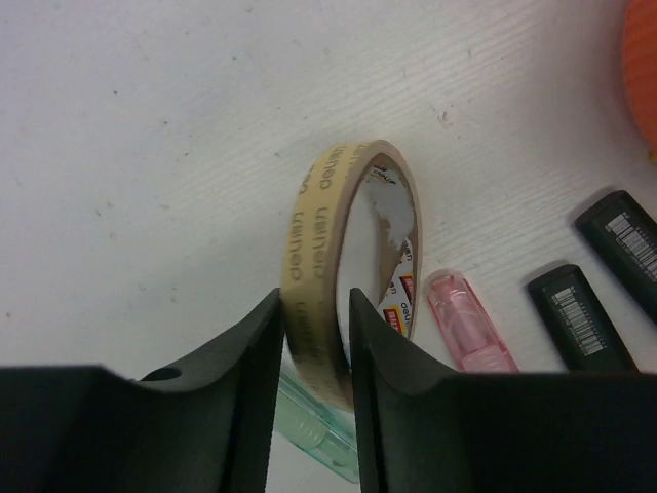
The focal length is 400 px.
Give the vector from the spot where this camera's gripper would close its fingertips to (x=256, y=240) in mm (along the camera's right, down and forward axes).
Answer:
(-31, -29, 49)

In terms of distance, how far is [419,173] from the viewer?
0.181m

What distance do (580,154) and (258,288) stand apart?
0.161m

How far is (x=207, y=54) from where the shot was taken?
0.592 feet

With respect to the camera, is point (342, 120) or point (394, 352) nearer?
point (394, 352)

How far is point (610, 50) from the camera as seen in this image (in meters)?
0.162

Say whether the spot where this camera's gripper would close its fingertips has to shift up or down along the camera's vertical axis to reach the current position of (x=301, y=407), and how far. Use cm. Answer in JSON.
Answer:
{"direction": "down", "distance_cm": 5.6}

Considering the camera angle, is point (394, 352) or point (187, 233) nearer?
point (394, 352)

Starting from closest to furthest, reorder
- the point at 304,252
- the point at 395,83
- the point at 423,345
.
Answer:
the point at 304,252 < the point at 395,83 < the point at 423,345

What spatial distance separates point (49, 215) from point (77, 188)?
0.075ft

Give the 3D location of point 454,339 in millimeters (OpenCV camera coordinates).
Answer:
(56, 42, 187)

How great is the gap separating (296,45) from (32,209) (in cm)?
16.1

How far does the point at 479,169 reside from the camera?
0.584ft

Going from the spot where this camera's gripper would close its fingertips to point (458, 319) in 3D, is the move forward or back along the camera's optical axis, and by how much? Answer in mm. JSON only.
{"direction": "forward", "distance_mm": 36}

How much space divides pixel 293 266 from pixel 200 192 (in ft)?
0.321

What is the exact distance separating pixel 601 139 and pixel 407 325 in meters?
0.117

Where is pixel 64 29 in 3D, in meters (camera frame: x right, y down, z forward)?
(-0.127, -0.103, 0.185)

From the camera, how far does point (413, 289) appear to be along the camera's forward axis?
0.185 meters

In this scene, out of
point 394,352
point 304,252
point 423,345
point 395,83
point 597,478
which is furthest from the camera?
point 423,345

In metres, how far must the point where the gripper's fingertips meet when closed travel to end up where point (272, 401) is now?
0.044

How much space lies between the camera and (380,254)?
19.2 centimetres

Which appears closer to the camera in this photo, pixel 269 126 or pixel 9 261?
pixel 269 126

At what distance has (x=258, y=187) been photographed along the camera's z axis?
19.2 cm

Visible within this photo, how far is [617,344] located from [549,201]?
7.0 centimetres

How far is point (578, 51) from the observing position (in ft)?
0.535

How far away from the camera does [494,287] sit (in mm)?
189

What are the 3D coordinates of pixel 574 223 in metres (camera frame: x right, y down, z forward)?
(0.107, -0.012, 0.178)
